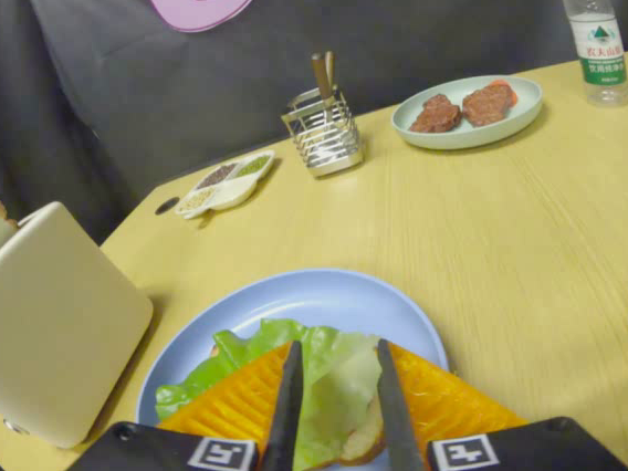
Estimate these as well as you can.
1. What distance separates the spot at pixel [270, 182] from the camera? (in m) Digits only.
0.547
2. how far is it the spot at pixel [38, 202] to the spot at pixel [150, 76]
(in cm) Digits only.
44.0
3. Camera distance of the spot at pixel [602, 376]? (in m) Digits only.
0.129
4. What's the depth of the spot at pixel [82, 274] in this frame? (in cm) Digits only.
27.8
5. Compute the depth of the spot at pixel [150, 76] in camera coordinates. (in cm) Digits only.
71.9
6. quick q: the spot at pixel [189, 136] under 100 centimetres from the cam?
yep
